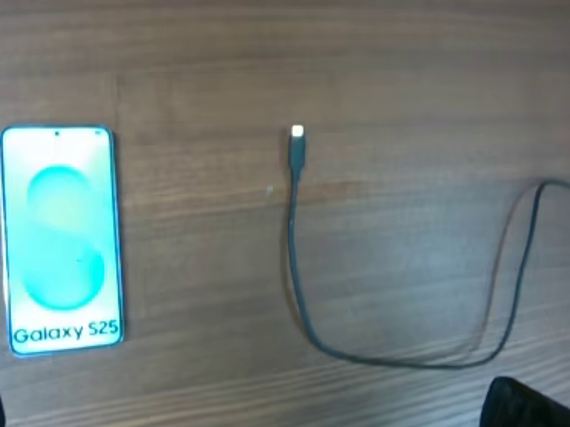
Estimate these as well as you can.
Operator: Tell me how far into the scene the phone at pixel <60, 239> sits, measured from the camera. Answer in millimetres. Tell me briefly.
Robot: Estimated at 309 millimeters.
Operator: Tell me how far into the scene the charger at pixel <294, 210> sits, measured from the camera. Answer in millimetres. Tell me briefly.
Robot: Estimated at 378 millimeters.
Operator: Tell me how far into the scene the point at <319, 74> sits, measured from the camera. Answer in millimetres. Tell me briefly.
Robot: Estimated at 397 millimeters.
